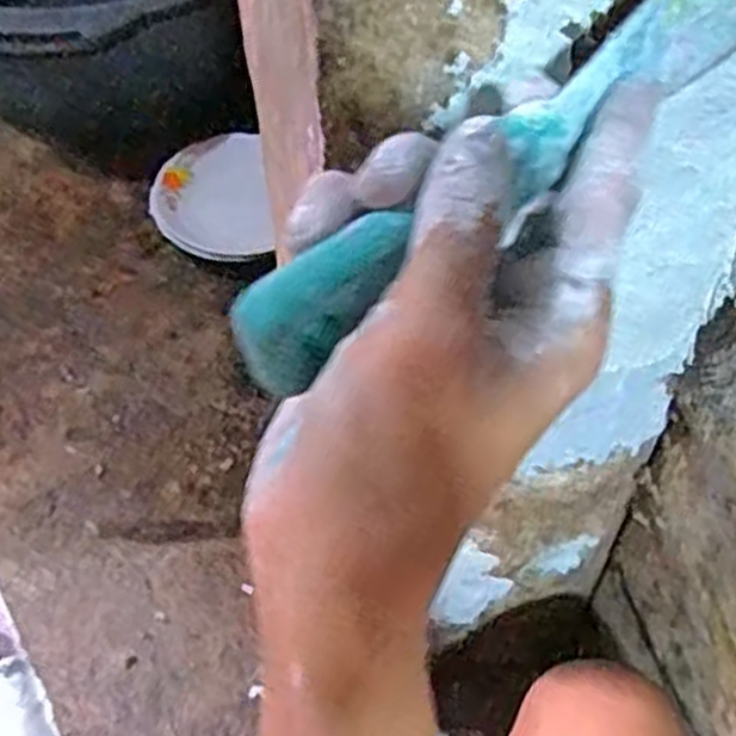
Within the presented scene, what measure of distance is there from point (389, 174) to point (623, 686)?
1.437 ft

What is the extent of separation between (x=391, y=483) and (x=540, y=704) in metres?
0.428

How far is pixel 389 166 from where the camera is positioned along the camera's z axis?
0.220m

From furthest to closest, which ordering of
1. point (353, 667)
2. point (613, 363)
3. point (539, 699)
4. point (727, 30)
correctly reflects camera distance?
point (539, 699) > point (613, 363) > point (727, 30) > point (353, 667)

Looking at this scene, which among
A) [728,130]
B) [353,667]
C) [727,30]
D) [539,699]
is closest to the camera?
[353,667]

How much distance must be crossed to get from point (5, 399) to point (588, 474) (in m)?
0.705

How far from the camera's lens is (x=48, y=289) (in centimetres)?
114.2

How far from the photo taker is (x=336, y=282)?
207 millimetres

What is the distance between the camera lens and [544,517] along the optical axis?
1.936 feet

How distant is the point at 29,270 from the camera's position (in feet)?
3.813

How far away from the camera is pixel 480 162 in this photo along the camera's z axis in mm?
213

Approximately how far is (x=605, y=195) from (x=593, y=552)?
0.473 meters

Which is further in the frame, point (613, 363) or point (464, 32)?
point (613, 363)

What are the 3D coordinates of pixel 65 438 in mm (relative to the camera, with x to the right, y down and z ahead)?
(-313, 72, 1008)

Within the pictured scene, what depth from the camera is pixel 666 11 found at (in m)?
0.253

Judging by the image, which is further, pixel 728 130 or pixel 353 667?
pixel 728 130

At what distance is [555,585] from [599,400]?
24.8 centimetres

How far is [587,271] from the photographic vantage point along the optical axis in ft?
0.717

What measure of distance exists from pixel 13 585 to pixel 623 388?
624 mm

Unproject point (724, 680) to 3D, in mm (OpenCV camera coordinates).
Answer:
(199, 174, 533)

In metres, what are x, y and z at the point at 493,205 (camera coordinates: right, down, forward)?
(0.027, -0.036, 0.207)

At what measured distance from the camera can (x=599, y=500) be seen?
587 millimetres
